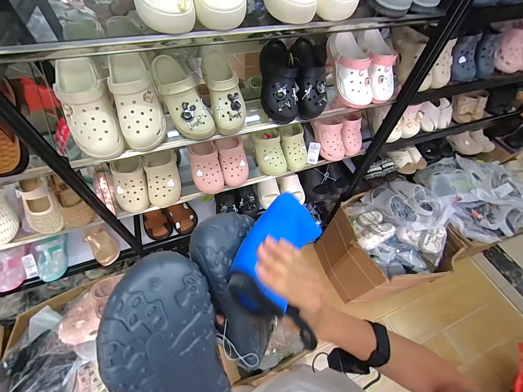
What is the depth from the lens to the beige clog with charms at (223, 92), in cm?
63.1
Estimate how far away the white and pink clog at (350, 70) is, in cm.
75.4
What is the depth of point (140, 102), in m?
0.548
